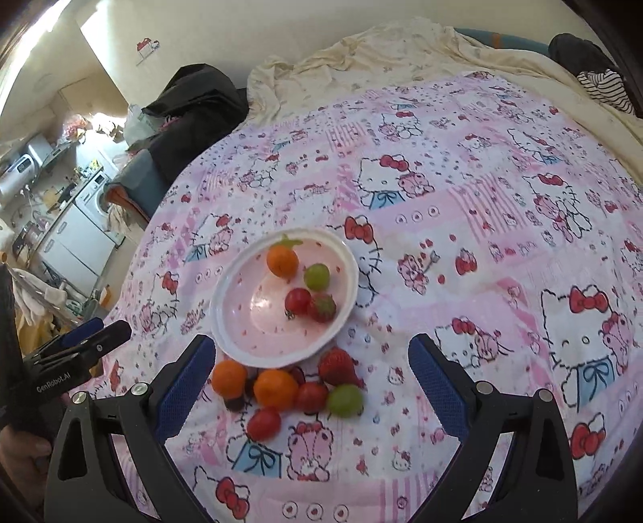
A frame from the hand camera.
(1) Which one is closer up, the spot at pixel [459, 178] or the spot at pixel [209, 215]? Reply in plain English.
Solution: The spot at pixel [459, 178] is in front.
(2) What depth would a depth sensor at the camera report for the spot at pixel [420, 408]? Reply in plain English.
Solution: 6.7 inches, roughly.
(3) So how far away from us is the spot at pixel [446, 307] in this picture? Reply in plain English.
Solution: The camera is 8.6 inches from the spot at pixel [446, 307].
